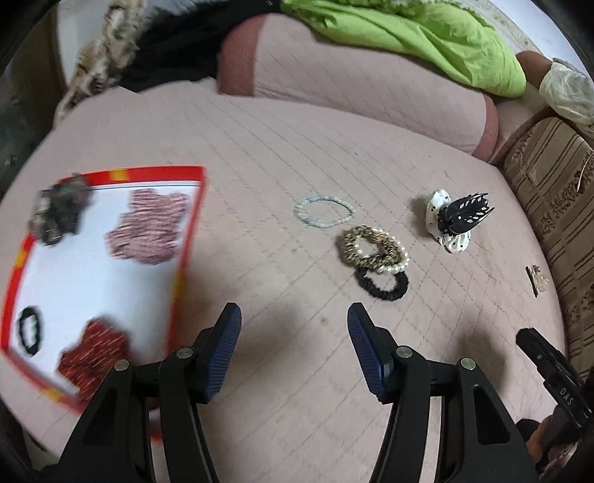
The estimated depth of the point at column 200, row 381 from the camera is 64 millimetres.
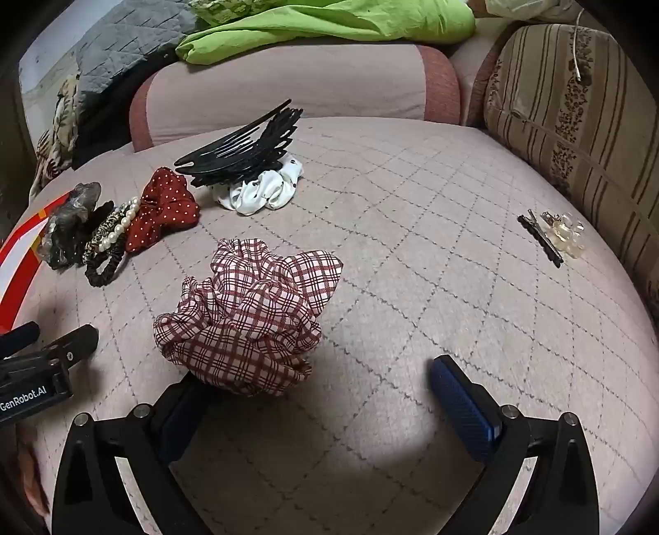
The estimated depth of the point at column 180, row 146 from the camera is 344 millimetres.
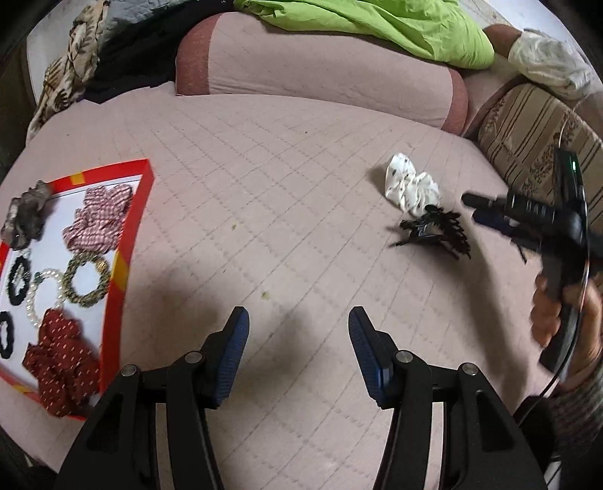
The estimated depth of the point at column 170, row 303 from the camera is 164 millimetres.
